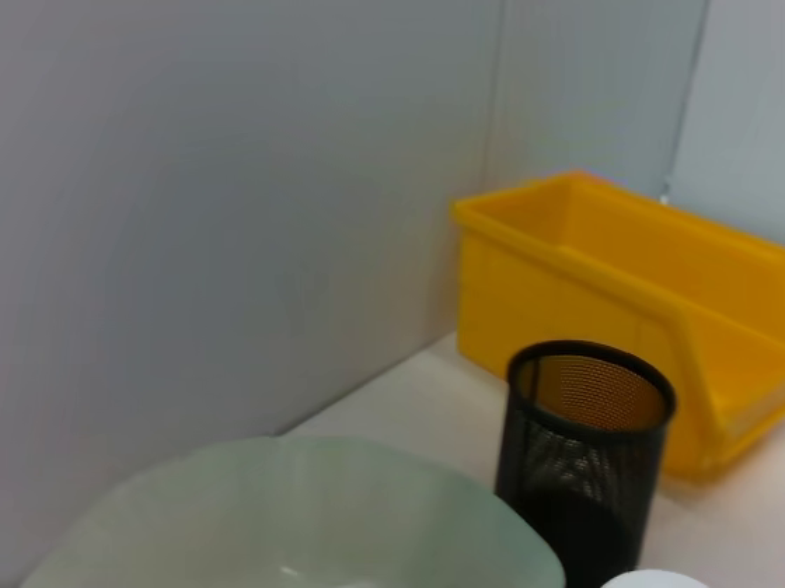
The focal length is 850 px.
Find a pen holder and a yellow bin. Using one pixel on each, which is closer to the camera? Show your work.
Pen holder: pixel (582, 464), depth: about 39.3 cm
Yellow bin: pixel (630, 296), depth: about 49.3 cm
Depths: 39.3 < 49.3
Closer: pen holder
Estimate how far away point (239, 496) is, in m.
0.41
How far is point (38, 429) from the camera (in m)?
0.39
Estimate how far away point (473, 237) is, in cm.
58.1
